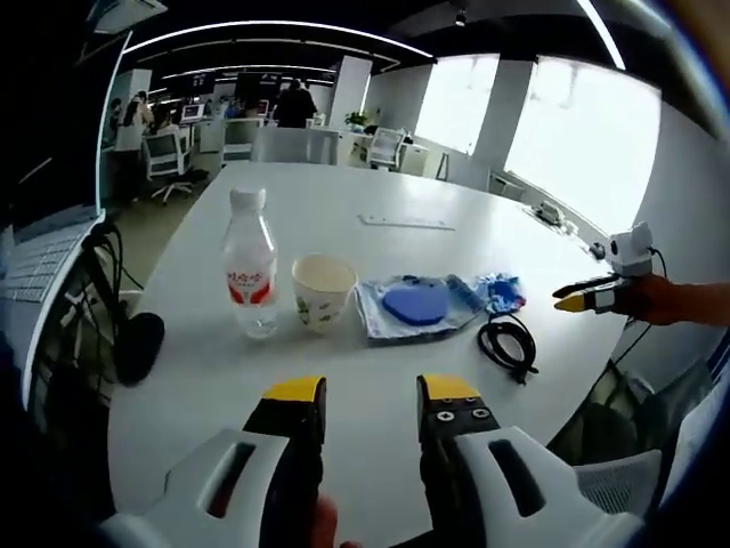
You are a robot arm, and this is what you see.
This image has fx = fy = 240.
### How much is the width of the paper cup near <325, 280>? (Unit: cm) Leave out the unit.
6.3

